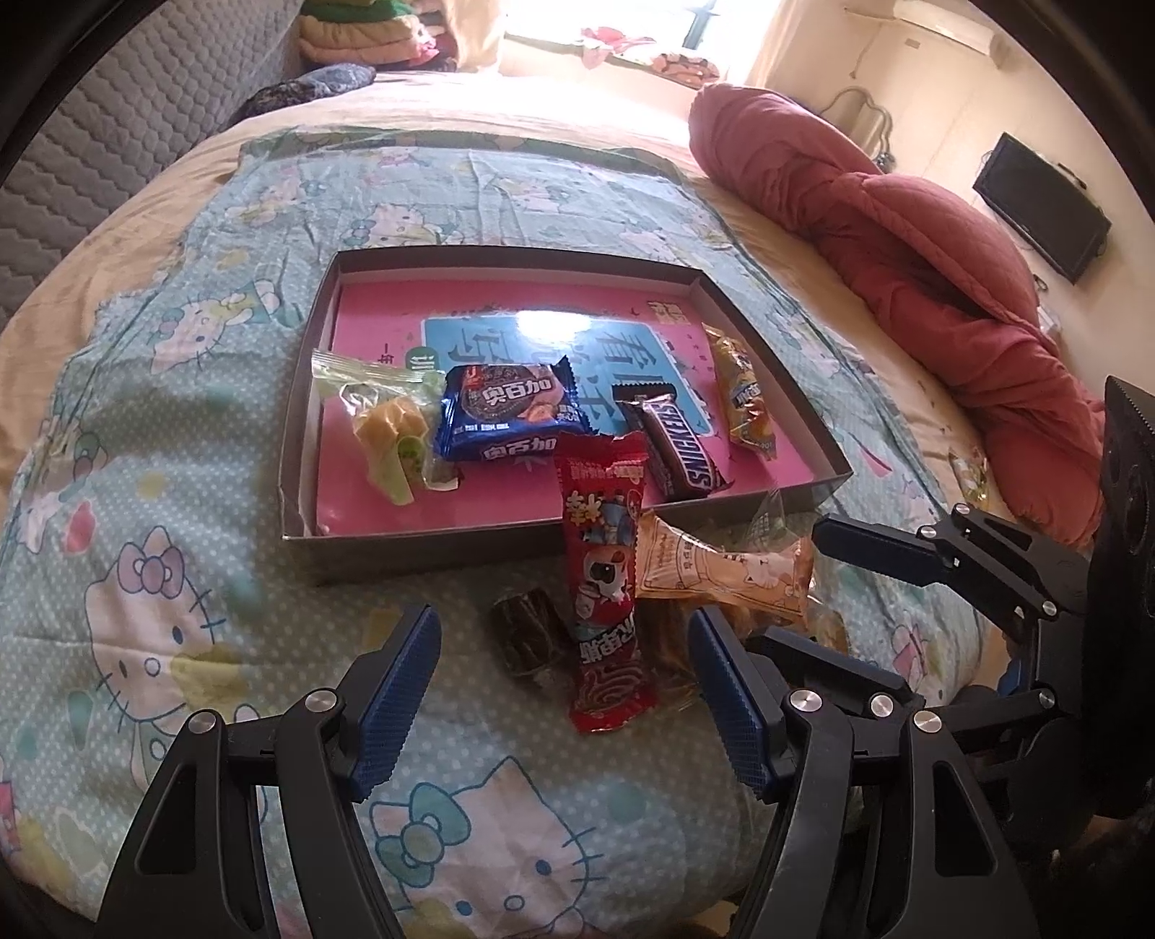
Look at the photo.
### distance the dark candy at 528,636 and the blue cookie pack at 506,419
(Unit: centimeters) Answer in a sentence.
The Euclidean distance from the dark candy at 528,636 to the blue cookie pack at 506,419 measures 9.8 centimeters.

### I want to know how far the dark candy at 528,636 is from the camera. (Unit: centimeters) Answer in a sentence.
From where the picture was taken, the dark candy at 528,636 is about 15.8 centimeters away.

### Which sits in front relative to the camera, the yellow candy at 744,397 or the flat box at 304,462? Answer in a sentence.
Of the yellow candy at 744,397 and the flat box at 304,462, nearest the camera position is the flat box.

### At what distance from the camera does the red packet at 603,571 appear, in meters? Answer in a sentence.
From where the picture was taken, the red packet at 603,571 is about 0.153 meters away.

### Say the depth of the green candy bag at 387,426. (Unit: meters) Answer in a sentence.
From where the picture was taken, the green candy bag at 387,426 is about 0.173 meters away.

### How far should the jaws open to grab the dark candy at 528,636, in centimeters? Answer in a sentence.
For the dark candy at 528,636, the width is 2.7 centimeters.

